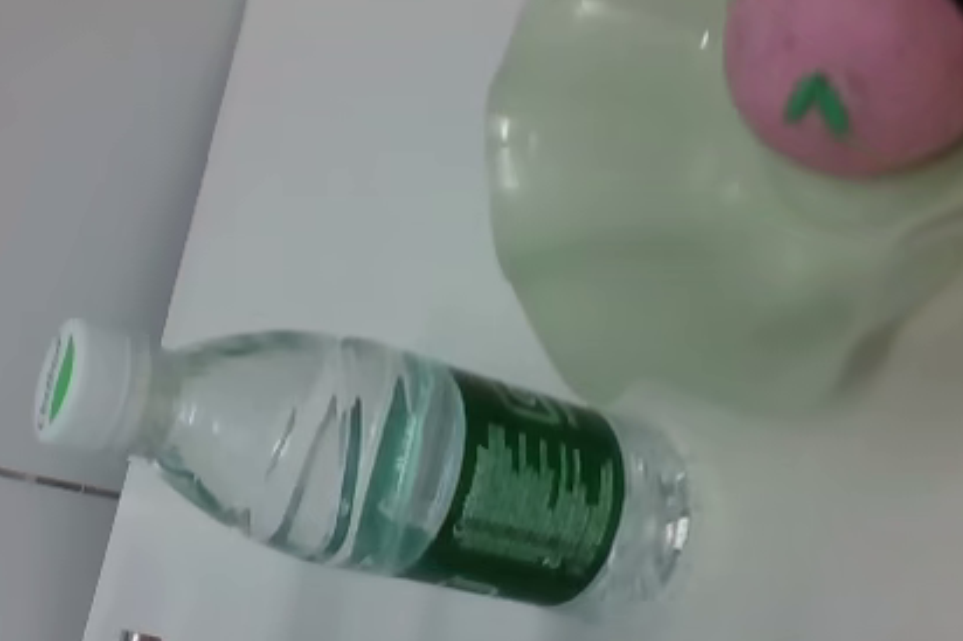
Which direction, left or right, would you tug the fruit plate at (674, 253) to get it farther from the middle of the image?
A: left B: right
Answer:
B
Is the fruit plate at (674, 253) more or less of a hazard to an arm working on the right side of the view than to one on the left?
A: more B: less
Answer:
A
